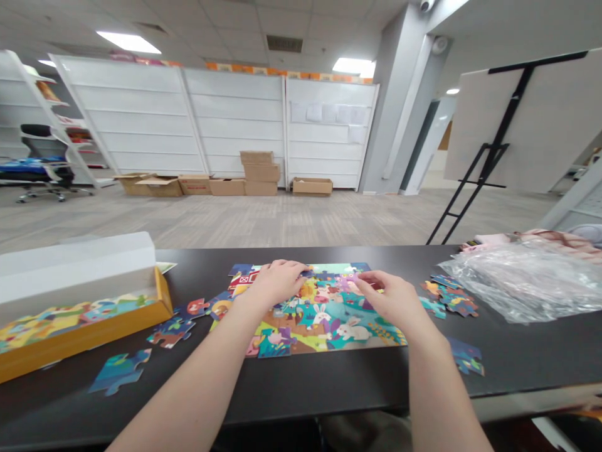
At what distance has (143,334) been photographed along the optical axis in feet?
1.003

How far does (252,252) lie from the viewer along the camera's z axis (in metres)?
1.526

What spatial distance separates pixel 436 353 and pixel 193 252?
1.667 meters

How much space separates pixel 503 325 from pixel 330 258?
4.225 feet

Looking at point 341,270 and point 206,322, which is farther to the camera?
point 341,270

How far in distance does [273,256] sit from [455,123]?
1535 mm

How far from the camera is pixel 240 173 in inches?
108.09

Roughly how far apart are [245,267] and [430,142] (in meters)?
3.397

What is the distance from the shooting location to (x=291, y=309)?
1.117 feet

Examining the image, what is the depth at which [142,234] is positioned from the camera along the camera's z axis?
1.612ft

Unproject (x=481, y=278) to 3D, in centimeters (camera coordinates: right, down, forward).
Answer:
(39.5, 15.2, 39.2)

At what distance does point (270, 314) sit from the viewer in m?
0.330

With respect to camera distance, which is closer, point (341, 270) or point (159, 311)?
point (159, 311)

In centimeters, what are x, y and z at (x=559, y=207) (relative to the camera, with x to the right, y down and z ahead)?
(112.9, -10.6, 76.4)

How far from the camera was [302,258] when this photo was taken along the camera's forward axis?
1617 millimetres

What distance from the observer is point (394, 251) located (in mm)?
1393

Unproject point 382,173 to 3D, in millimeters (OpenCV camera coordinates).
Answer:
(1222, -1023, 2839)

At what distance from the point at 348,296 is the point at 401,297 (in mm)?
135

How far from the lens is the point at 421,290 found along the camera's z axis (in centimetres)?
38.8

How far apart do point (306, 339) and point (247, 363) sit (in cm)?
8.7

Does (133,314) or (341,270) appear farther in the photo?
(341,270)
